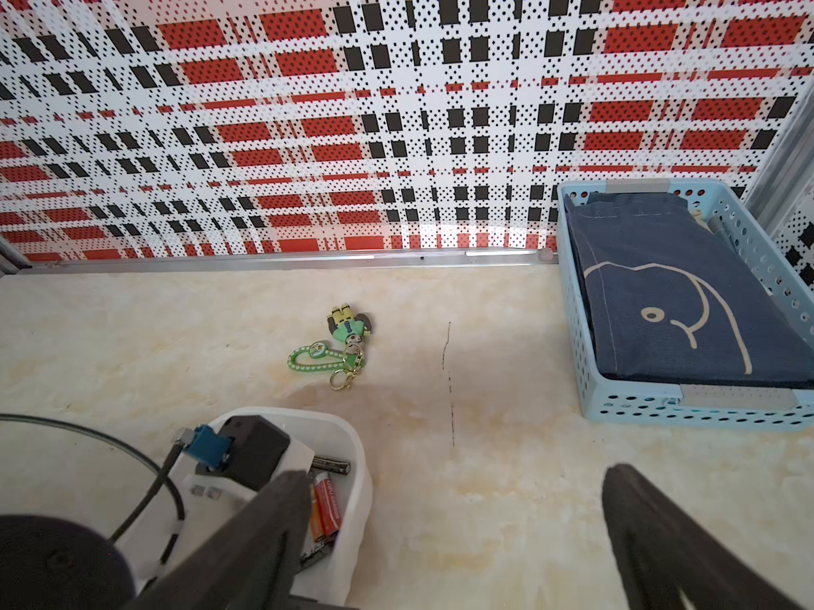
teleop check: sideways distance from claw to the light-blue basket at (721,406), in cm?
20.8 centimeters to the right
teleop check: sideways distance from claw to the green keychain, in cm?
14.2 centimeters to the left
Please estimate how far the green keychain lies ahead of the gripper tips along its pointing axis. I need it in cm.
~29.8 centimeters
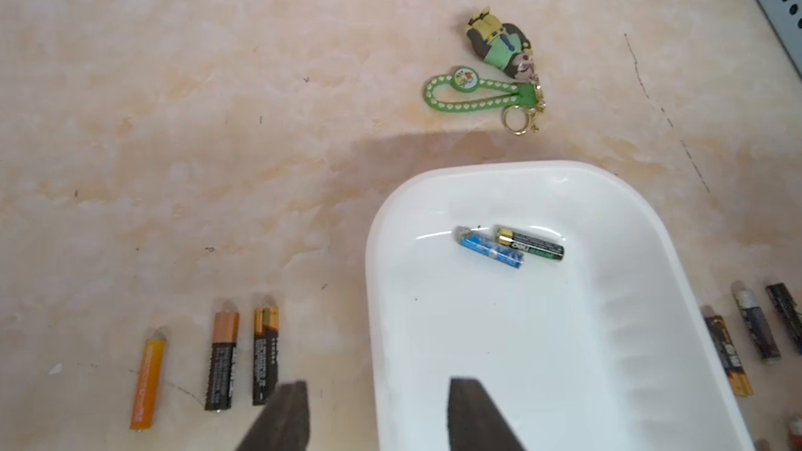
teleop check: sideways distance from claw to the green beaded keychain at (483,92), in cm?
8.8 centimeters to the right
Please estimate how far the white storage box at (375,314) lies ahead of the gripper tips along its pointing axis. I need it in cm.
~9.3 centimeters
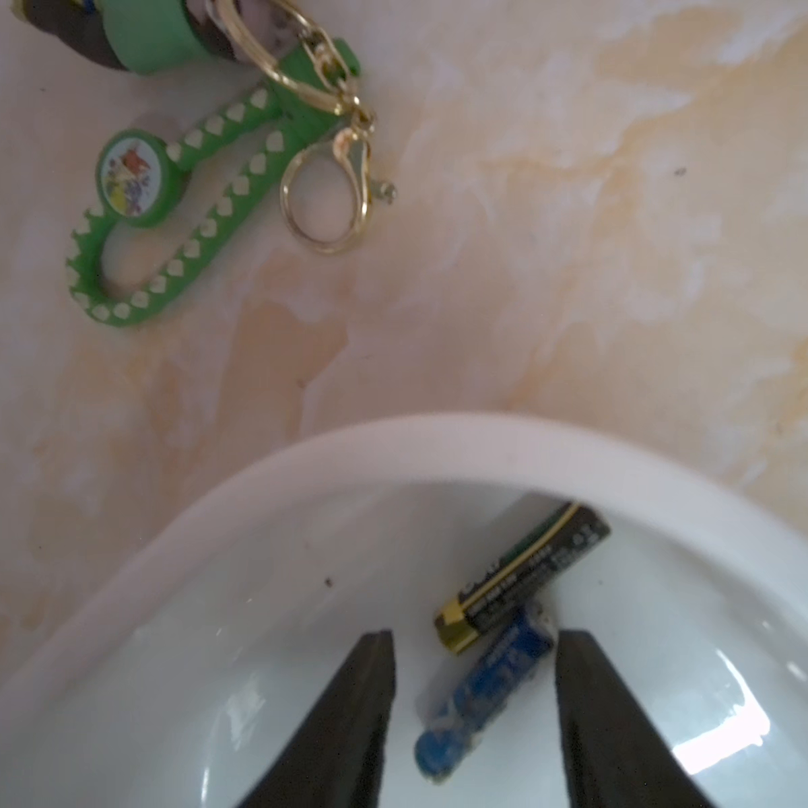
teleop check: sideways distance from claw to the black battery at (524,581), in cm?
1.2 centimeters to the right
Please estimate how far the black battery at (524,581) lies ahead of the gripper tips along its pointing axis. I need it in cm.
~1.0 centimeters
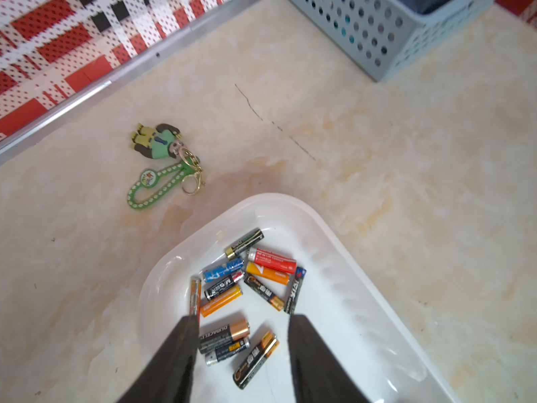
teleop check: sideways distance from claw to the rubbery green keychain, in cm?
9.2 centimeters to the left
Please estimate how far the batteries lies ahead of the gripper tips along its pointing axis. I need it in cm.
~10.6 centimeters
